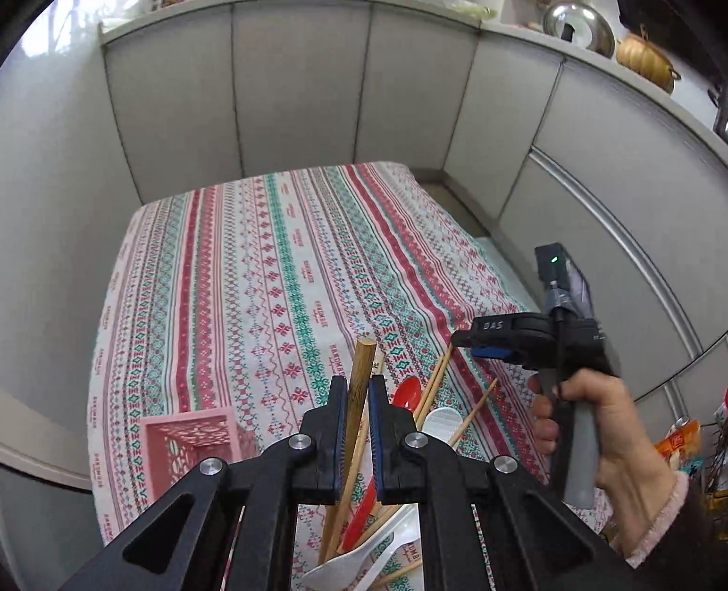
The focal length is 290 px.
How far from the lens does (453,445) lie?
0.26 meters

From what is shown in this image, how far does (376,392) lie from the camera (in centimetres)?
10.7

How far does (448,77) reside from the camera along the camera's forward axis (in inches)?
31.58

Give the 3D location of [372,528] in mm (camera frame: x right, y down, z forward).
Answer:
(9, 215, 204)

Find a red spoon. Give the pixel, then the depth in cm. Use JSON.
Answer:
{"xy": [408, 394], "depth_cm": 28.9}

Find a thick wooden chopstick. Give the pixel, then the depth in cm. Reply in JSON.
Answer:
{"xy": [359, 370], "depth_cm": 12.5}

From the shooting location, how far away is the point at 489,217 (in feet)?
3.22

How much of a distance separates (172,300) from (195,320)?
0.183 feet

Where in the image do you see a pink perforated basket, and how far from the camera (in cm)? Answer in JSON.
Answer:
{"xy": [193, 445], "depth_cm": 20.7}

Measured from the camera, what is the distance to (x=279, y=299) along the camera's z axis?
13.97 inches

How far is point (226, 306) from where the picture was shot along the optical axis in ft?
1.11

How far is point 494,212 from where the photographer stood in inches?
37.04

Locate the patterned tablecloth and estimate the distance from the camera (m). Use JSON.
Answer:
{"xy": [273, 285], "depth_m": 0.367}

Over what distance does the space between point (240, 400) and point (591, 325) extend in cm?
32.2

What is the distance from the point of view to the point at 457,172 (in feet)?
3.54

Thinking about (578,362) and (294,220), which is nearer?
(578,362)

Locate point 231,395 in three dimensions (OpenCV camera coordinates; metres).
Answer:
(-0.138, 0.103, 0.267)

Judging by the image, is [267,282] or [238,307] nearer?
[238,307]

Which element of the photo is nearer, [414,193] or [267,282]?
[267,282]

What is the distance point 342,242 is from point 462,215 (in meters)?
0.82

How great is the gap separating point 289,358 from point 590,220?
0.78m
